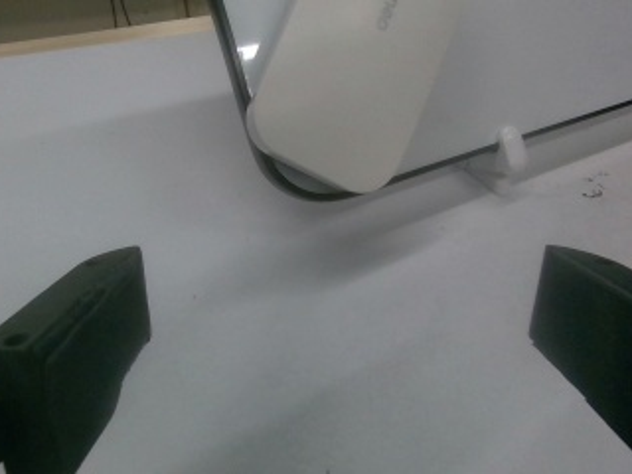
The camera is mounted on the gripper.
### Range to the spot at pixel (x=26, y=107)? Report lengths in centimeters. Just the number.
27.5

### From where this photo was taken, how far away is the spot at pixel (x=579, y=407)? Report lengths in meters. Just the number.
0.159

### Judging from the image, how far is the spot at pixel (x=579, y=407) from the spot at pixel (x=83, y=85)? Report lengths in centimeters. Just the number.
34.1

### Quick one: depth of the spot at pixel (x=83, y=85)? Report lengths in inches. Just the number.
11.7

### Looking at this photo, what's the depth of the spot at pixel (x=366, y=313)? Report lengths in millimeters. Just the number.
181

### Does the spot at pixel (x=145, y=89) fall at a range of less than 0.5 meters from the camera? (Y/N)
Y

